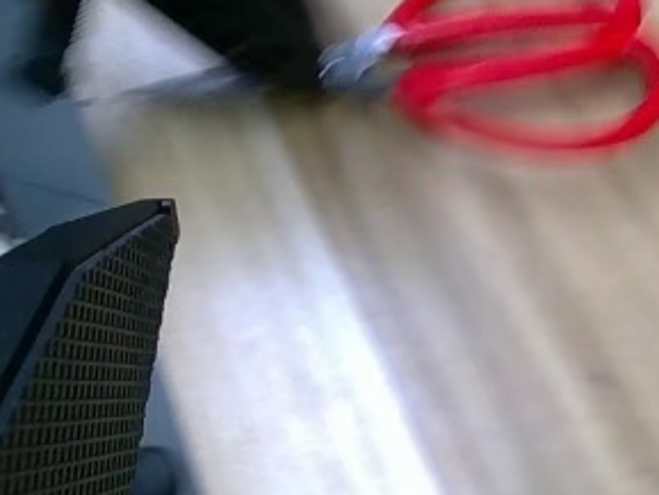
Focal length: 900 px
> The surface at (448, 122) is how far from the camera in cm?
26.1
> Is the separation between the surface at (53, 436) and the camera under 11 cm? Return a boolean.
true
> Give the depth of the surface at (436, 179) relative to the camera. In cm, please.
25.8
